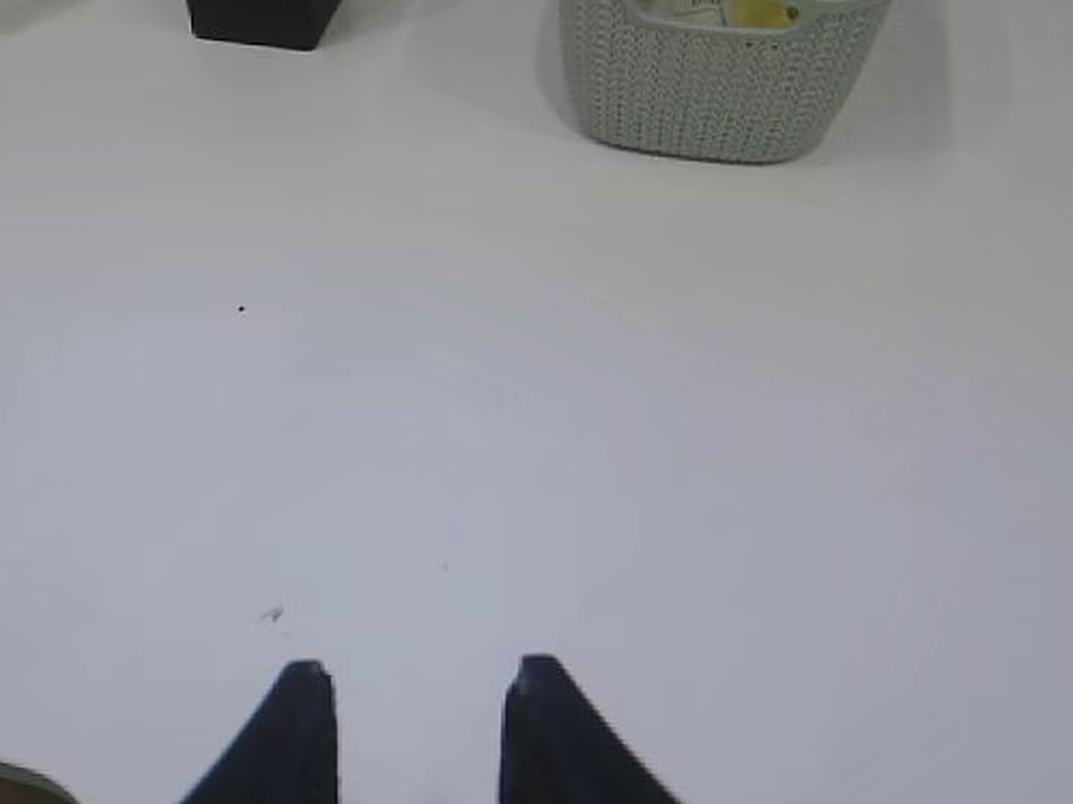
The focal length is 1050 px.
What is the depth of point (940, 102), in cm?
54.0
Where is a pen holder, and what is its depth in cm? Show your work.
Pixel: (661, 84)
Edges: (568, 78), (854, 78)
Span in pixels = 854 - 568 = 286 px
Actual span ≈ 12.9 cm
Depth = focal length × actual span / span in pixels = 1050 × 12.9 / 286 = 47.4 cm
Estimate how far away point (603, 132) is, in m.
0.523
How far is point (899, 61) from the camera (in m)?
0.563
